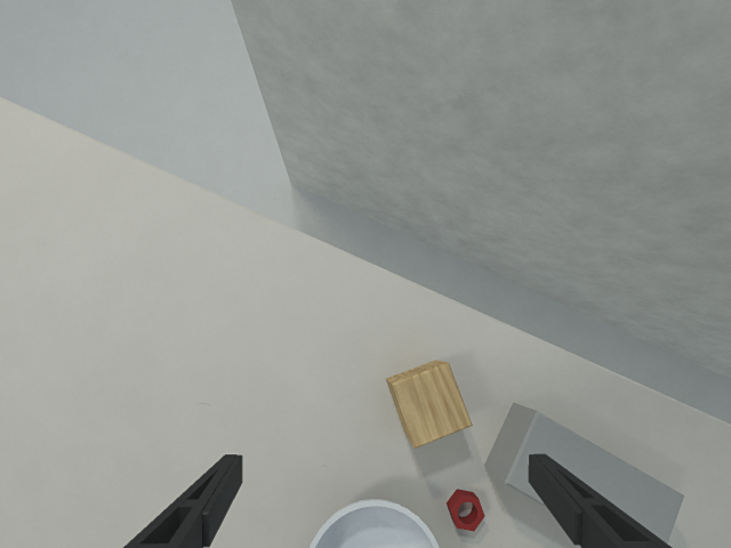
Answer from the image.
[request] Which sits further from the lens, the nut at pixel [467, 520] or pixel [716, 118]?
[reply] Pixel [716, 118]
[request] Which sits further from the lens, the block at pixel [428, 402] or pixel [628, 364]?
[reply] Pixel [628, 364]
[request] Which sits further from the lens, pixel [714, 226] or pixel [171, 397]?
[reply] Pixel [714, 226]
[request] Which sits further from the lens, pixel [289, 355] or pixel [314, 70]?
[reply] Pixel [314, 70]
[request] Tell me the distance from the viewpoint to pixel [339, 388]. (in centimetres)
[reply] 25.3 centimeters
